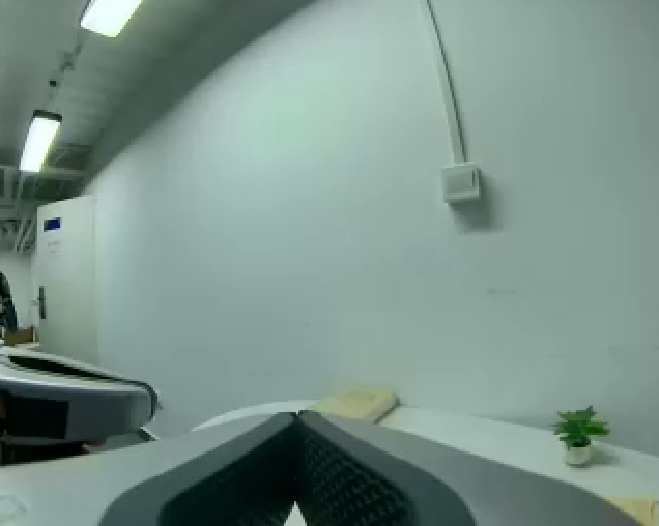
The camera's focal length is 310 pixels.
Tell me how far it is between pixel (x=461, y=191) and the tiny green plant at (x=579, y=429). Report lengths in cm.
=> approximately 55.2 centimetres
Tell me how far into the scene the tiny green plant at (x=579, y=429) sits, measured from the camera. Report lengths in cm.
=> approximately 44.7 centimetres
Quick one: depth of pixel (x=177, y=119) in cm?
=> approximately 159.6 centimetres
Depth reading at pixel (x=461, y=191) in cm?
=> approximately 70.7 centimetres
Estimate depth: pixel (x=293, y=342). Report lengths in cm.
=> approximately 106.8 centimetres
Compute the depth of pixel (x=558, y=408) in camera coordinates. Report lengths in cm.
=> approximately 60.3 centimetres
